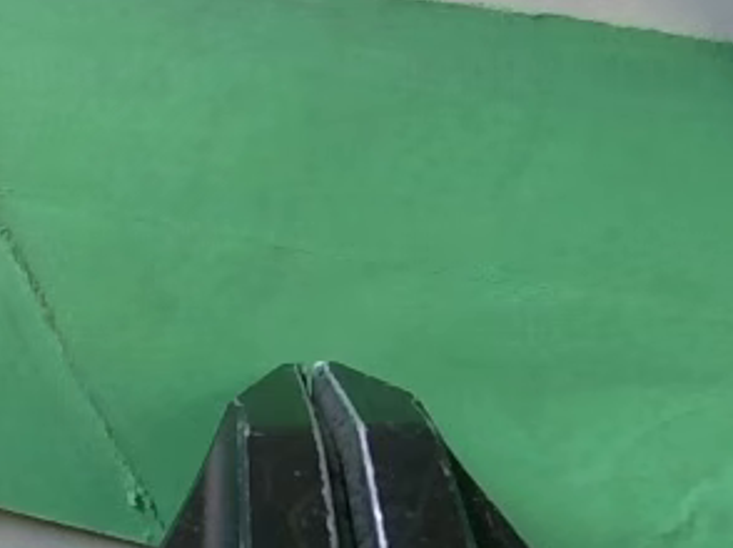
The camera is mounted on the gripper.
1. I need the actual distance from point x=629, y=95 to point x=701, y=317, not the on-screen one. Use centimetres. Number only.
3
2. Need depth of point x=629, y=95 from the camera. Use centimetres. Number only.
12
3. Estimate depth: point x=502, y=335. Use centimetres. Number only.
11
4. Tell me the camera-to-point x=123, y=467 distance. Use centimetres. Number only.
10
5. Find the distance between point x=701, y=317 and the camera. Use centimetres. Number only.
11
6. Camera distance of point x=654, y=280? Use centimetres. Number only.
11
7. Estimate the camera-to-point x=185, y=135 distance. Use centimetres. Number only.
12
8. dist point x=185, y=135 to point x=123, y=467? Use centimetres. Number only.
4
